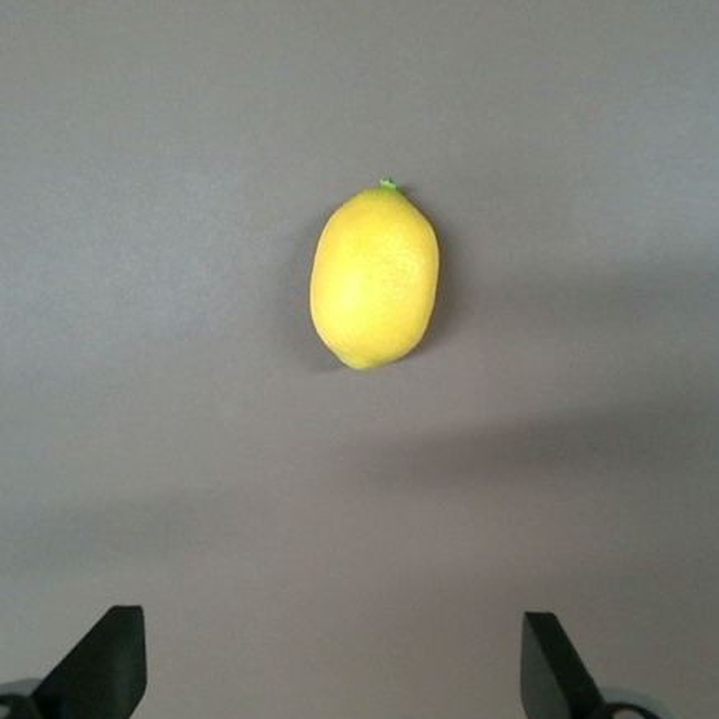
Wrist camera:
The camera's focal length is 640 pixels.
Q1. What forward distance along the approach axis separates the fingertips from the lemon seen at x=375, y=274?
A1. 0.135 meters.

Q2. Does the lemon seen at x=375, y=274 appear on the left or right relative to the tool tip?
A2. Right.

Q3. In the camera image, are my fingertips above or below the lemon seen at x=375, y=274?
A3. Below.

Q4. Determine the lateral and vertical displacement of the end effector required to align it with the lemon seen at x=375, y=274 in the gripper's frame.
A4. Right by 0.010 meters, up by 0.108 meters.

